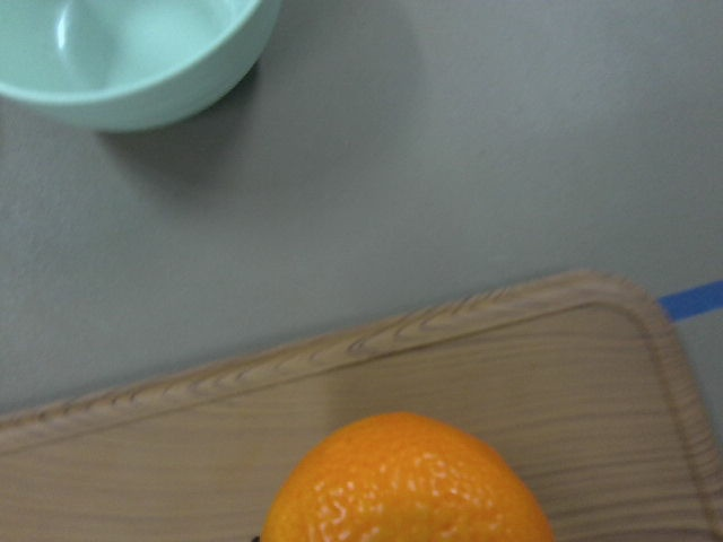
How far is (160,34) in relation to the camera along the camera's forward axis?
0.783ft

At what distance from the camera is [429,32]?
237mm

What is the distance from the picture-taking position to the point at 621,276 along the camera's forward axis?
20.2 centimetres

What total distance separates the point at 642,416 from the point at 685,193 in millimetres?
92

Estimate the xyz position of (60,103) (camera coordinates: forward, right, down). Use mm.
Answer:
(174, -100, -57)

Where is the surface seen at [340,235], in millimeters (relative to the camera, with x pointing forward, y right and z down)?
(216, -9, -16)

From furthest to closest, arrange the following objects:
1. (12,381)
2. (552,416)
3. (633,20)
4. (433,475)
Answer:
(633,20), (12,381), (552,416), (433,475)

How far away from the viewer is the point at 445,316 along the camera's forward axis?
0.641 ft

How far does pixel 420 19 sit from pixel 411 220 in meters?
0.097

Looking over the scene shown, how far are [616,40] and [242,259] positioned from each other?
18.8 cm

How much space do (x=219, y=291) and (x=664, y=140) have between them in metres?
0.193

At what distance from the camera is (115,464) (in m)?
0.186

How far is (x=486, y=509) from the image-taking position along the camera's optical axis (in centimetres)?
12.9

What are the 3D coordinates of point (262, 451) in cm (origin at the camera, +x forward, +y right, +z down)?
(18.5, -3.5, 6.2)

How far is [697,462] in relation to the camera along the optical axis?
0.587 ft

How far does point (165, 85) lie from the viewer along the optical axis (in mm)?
174

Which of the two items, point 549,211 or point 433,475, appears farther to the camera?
point 549,211

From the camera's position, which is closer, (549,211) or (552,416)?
(552,416)

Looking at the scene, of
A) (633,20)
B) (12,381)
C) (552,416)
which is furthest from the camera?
(633,20)

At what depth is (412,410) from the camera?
0.186 metres

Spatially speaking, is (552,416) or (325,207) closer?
(552,416)

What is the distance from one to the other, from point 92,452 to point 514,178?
0.630ft

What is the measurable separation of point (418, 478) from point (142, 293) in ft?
0.457
